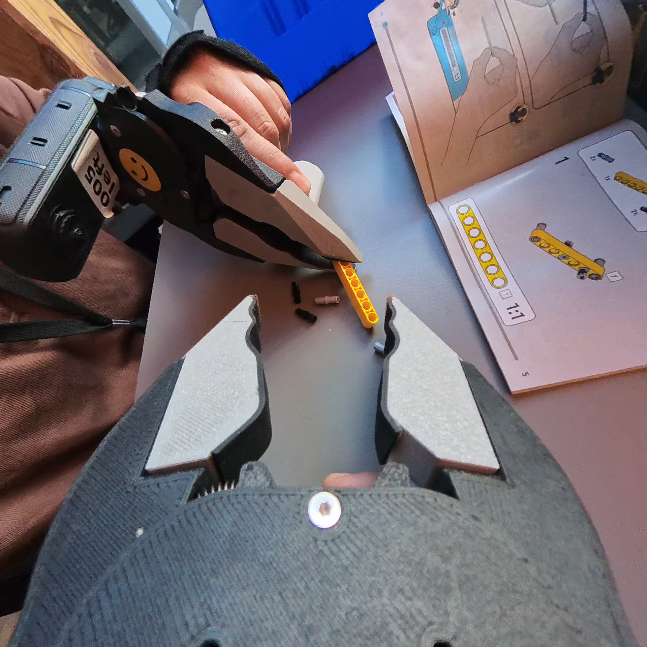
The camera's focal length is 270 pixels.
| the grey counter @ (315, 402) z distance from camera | 0.166 m |
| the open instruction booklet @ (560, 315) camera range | 0.126 m |
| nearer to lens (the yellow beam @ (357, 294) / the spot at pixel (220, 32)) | the yellow beam @ (357, 294) |
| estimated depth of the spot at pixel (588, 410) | 0.113 m |
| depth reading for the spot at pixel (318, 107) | 0.269 m |
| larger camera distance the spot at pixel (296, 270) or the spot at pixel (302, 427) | the spot at pixel (296, 270) |
